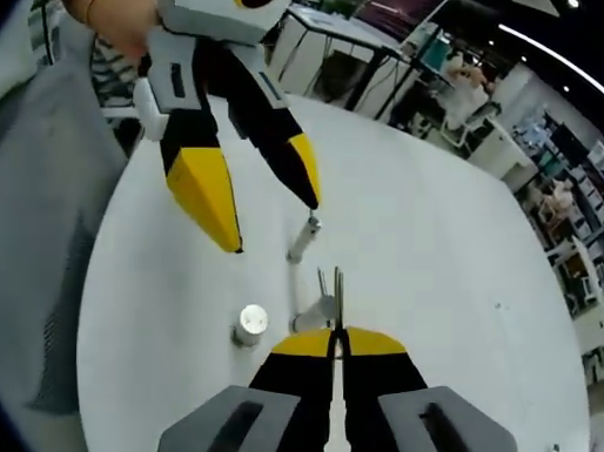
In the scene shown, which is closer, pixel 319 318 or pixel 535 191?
pixel 319 318

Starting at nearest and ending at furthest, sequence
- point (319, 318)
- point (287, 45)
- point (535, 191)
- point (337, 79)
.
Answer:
point (319, 318) < point (287, 45) < point (337, 79) < point (535, 191)

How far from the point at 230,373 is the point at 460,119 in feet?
7.929

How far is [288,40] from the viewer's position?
156.4 centimetres

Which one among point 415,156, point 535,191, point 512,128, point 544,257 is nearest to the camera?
point 415,156

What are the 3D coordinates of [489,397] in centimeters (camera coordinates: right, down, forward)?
(25.4, 25.2, 21.3)

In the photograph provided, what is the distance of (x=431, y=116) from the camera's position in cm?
192.2

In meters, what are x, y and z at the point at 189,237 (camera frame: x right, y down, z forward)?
(-0.113, 0.012, 0.233)

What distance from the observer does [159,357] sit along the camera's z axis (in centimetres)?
15.9

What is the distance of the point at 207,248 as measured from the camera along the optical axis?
23.4 cm

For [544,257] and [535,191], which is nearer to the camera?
[544,257]

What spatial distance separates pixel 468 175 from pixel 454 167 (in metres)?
0.067

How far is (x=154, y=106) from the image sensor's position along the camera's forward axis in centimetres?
8.3

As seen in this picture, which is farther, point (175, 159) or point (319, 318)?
point (319, 318)

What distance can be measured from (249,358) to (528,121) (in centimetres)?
571.2

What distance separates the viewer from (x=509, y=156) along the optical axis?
2.366m

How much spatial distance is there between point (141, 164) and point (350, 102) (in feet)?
2.456

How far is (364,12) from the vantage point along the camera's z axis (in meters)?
0.566

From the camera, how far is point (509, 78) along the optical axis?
10.930ft

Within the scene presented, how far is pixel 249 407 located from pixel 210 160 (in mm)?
92

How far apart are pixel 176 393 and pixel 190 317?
70 mm

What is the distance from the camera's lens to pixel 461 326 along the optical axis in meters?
0.276

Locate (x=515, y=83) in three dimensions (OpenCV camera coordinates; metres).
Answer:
(4.541, -3.148, 3.226)
